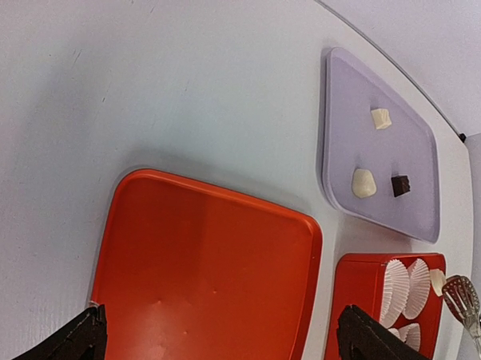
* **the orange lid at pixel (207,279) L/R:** Left
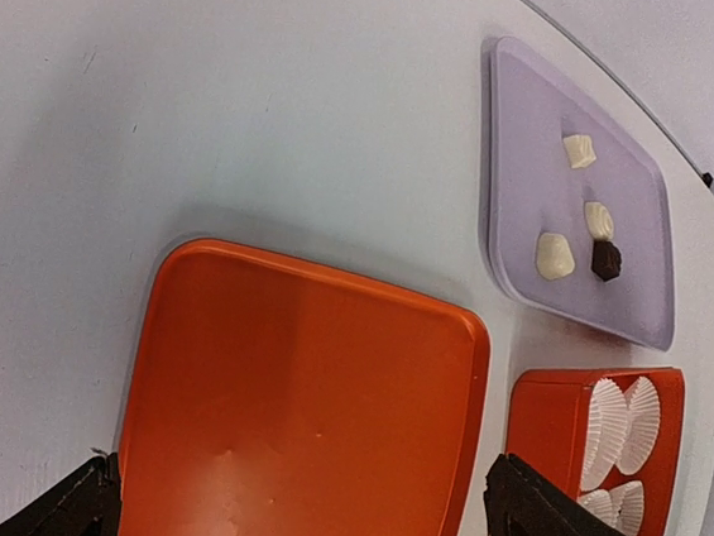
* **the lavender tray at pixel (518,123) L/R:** Right
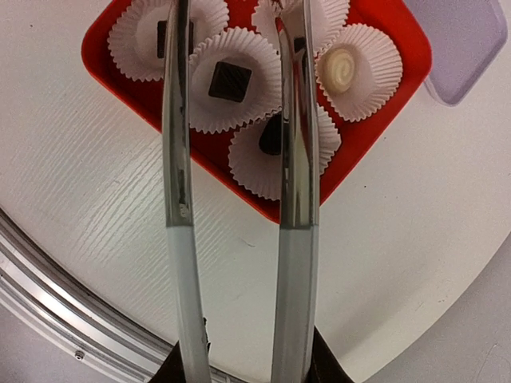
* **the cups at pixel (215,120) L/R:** Left
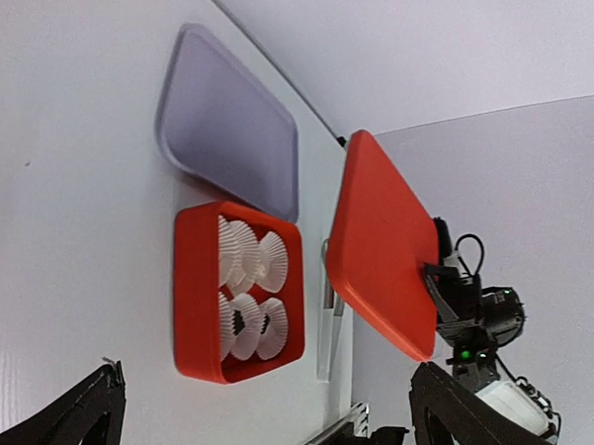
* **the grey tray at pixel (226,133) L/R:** Left
